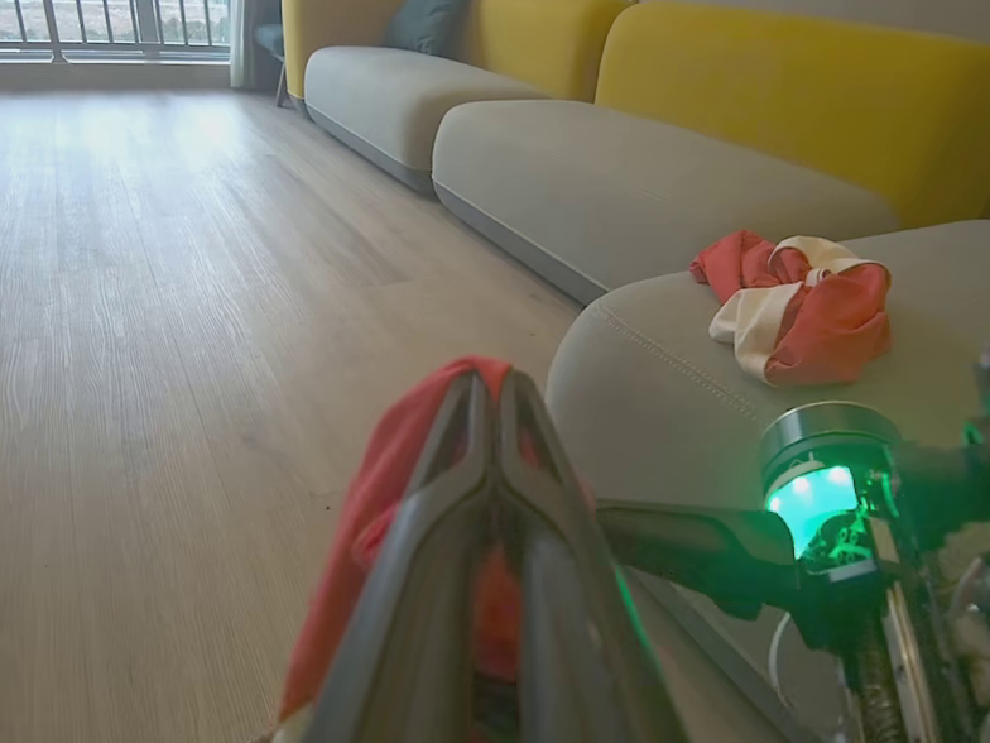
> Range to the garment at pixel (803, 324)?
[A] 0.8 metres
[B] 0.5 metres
[B] 0.5 metres
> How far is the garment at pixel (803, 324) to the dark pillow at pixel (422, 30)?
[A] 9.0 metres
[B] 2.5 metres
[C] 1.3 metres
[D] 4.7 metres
[B] 2.5 metres
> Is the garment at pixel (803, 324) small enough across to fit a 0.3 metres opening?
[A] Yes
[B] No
[A] Yes
